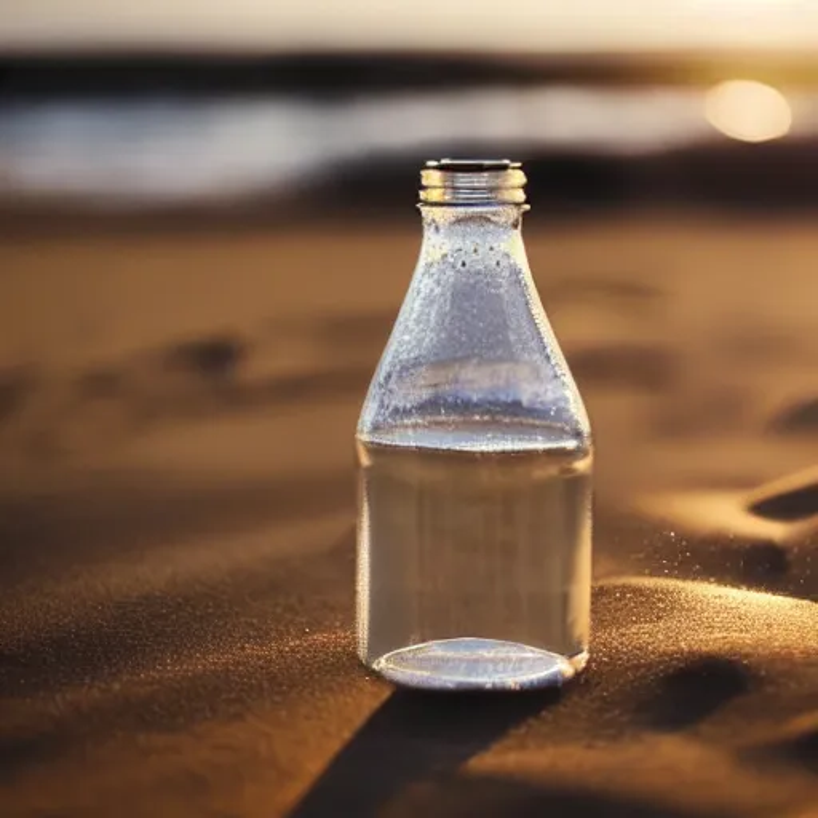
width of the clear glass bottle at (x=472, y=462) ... 7.3 centimeters.
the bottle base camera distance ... 83.3 centimeters.
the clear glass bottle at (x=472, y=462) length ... 17.0 centimeters.
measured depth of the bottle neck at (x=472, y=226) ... 83.6 centimeters.
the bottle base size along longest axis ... 6.7 centimeters.
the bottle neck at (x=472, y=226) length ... 3.1 centimeters.
